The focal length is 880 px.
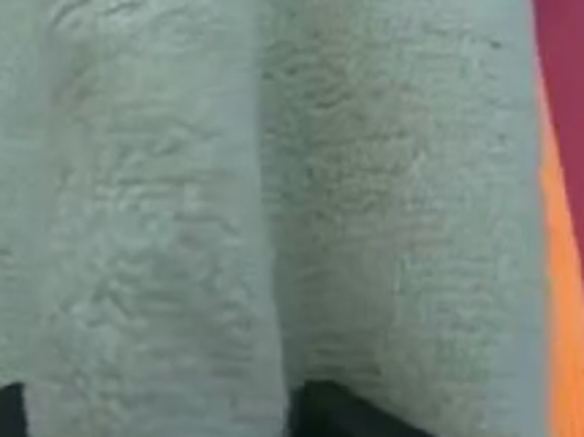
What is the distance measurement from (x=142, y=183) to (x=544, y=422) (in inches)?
2.17

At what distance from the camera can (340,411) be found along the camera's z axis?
0.098 meters

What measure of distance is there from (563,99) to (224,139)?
0.159 m

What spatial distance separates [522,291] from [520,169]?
16 mm

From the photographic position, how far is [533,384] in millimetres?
111

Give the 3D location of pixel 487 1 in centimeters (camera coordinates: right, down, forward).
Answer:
(2.5, -2.9, 12.9)

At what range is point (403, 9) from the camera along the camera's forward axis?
125 millimetres

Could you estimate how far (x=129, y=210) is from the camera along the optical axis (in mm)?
97

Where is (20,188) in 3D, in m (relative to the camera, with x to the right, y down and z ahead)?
(-0.036, -0.004, 0.112)

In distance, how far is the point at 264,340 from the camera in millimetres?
98

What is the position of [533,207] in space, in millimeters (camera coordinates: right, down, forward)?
(30, -1, 121)

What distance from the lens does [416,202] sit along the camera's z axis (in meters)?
0.114

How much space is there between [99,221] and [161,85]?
19mm

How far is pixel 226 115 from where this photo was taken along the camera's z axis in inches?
4.20

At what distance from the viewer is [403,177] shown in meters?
0.115

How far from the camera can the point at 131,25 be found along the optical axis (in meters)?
0.108
